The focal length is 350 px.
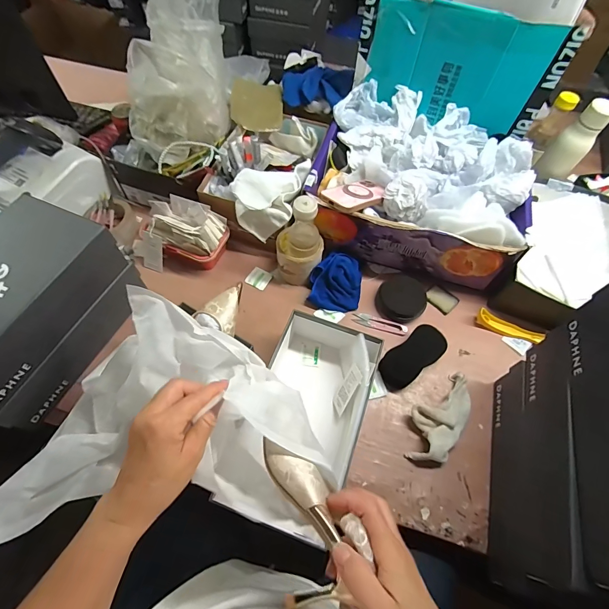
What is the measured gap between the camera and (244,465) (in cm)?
41.9

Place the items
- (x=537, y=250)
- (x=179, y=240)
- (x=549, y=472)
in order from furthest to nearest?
(x=537, y=250) → (x=179, y=240) → (x=549, y=472)

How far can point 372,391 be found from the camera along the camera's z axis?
1.943ft

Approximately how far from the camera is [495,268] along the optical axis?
626mm

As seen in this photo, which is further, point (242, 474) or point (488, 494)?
point (488, 494)

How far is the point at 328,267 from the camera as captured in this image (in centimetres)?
66.1

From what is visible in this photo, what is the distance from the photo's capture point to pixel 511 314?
2.413 ft

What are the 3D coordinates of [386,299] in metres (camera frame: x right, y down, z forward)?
(0.157, -0.010, 0.665)

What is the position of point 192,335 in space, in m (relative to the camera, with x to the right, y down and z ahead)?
(-0.137, 0.038, 0.424)

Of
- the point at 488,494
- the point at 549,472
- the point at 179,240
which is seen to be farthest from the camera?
the point at 179,240

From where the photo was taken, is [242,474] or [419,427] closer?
[242,474]

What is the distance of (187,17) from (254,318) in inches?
22.18

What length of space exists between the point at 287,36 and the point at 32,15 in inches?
59.69

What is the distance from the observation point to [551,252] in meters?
0.718

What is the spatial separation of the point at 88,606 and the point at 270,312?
46.5 cm

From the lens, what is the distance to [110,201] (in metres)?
0.742

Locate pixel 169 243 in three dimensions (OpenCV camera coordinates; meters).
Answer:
(-0.261, -0.117, 0.670)

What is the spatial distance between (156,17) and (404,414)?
0.822 m

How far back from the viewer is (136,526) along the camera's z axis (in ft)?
0.976

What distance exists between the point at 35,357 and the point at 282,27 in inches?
35.44

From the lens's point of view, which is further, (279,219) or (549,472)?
(279,219)

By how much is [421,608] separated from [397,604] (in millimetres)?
18

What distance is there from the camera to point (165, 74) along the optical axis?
66.0 cm
